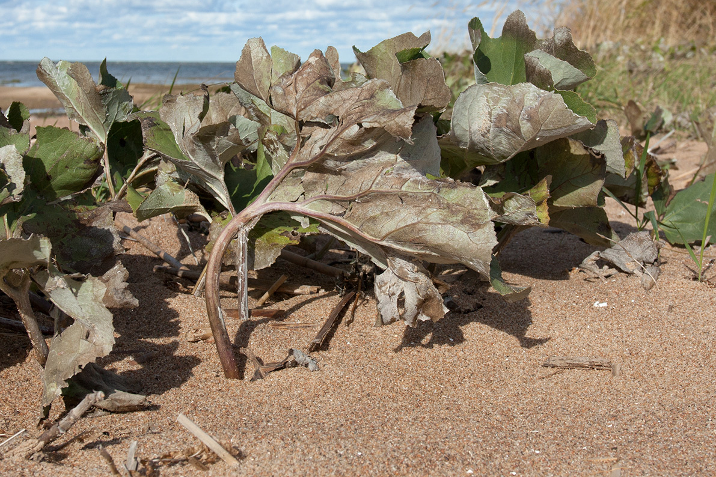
Please tell me the depth of the small wood fragment located at (57, 427) as seen from the camera. No need to be exact. Answer: The camera is 640 millimeters from the small wood fragment located at (57, 427).
What's the z-distance of the green plant in background located at (707, 211) from the camera? No need to be exact. Answer: Looks like 977 millimeters.
Depth-wise, the beach plant located at (391, 161) or the spot at (583, 66): which comes first? Answer: That's the beach plant located at (391, 161).
How far away does the large leaf located at (507, 122) sit from the point where this was shot? No need to be exact. Answer: 777 millimeters from the camera.
For this photo, is the spot at (377, 61) or the spot at (442, 239) closer to the camera? Answer: the spot at (442, 239)
